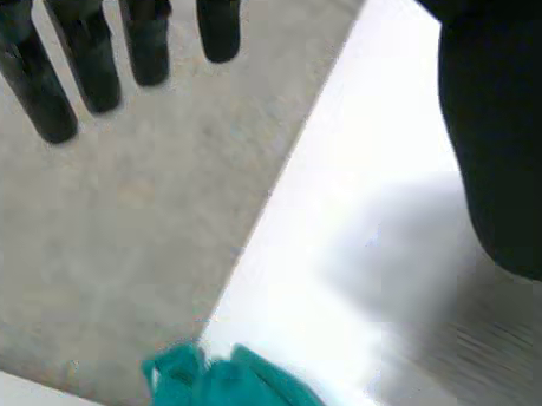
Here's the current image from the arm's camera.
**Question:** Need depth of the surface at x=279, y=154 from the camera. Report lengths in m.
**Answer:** 0.565 metres

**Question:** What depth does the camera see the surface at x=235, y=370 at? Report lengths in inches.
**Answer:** 12.9 inches

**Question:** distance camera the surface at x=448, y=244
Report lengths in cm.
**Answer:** 23.7 centimetres

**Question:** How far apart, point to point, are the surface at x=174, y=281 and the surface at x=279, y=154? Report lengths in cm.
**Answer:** 20.1 centimetres

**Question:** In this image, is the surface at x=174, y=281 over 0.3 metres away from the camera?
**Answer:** yes

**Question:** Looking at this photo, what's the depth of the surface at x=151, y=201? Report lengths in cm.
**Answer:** 53.6 centimetres

